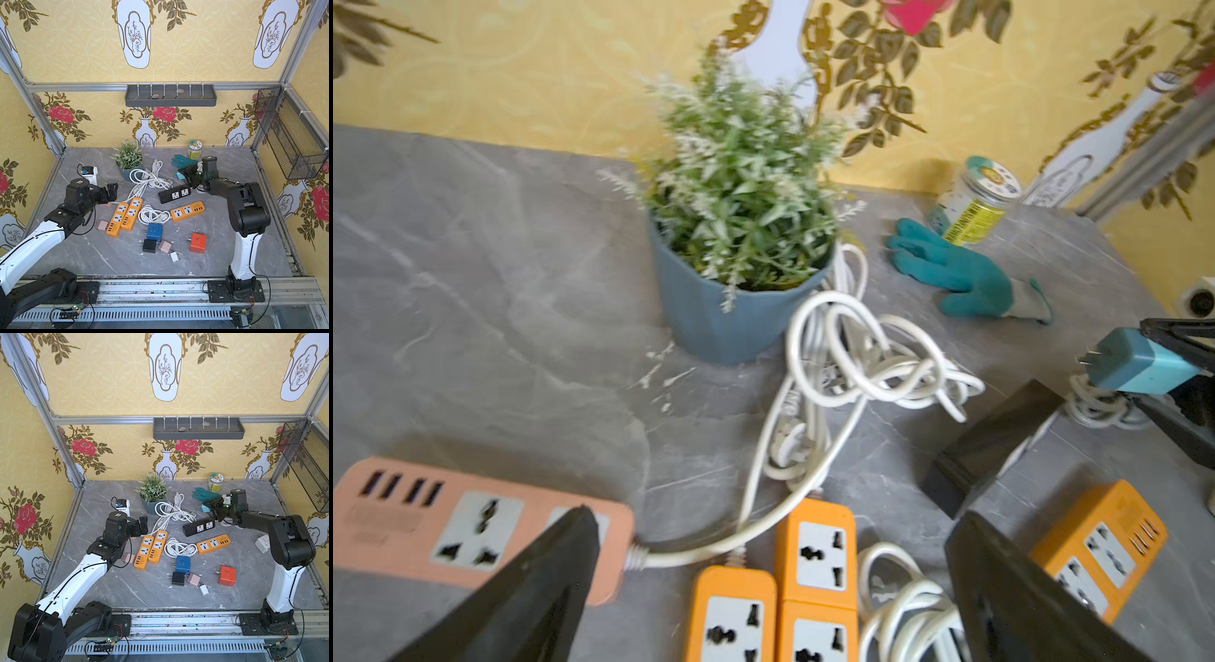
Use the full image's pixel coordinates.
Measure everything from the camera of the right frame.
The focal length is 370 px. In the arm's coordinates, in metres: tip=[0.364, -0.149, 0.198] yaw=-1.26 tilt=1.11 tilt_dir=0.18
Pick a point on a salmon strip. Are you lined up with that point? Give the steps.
Salmon strip: pixel (406, 516)
Spot straight below the gripper: (696, 573)
Error right in the image: about -0.161 m
Error up in the image: about 0.022 m
Image right, in the arm's axes = (cos(yaw), sin(yaw)) = (cos(-1.26), sin(-1.26)) = (0.306, -0.952)
Image up, in the arm's axes = (-sin(yaw), cos(yaw)) = (0.952, 0.306)
Move = error right * image right + error up * image up = -0.161 * (0.306, -0.952) + 0.022 * (0.952, 0.306) = (-0.028, 0.160) m
Target = tip + move = (0.364, -0.149) + (-0.028, 0.160) = (0.336, 0.011) m
Distance to move = sqrt((-0.028)^2 + 0.160^2) = 0.162 m
Lined up (within 0.02 m)? 0.162 >= 0.02, so no
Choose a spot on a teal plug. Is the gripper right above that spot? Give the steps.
Teal plug: pixel (1137, 366)
Spot straight below the gripper: (696, 573)
Error right in the image: about 0.254 m
Error up in the image: about 0.099 m
Image right, in the arm's axes = (cos(yaw), sin(yaw)) = (cos(-1.26), sin(-1.26)) = (0.306, -0.952)
Image up, in the arm's axes = (-sin(yaw), cos(yaw)) = (0.952, 0.306)
Move = error right * image right + error up * image up = 0.254 * (0.306, -0.952) + 0.099 * (0.952, 0.306) = (0.172, -0.212) m
Target = tip + move = (0.364, -0.149) + (0.172, -0.212) = (0.536, -0.361) m
Distance to move = sqrt(0.172^2 + (-0.212)^2) = 0.273 m
Lined up (within 0.02 m)? 0.273 >= 0.02, so no
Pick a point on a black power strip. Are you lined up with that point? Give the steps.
Black power strip: pixel (989, 446)
Spot straight below the gripper: (696, 573)
Error right in the image: about 0.216 m
Error up in the image: about 0.079 m
Image right, in the arm's axes = (cos(yaw), sin(yaw)) = (cos(-1.26), sin(-1.26)) = (0.306, -0.952)
Image up, in the arm's axes = (-sin(yaw), cos(yaw)) = (0.952, 0.306)
Move = error right * image right + error up * image up = 0.216 * (0.306, -0.952) + 0.079 * (0.952, 0.306) = (0.141, -0.181) m
Target = tip + move = (0.364, -0.149) + (0.141, -0.181) = (0.505, -0.330) m
Distance to move = sqrt(0.141^2 + (-0.181)^2) = 0.229 m
Lined up (within 0.02 m)? 0.229 >= 0.02, so no
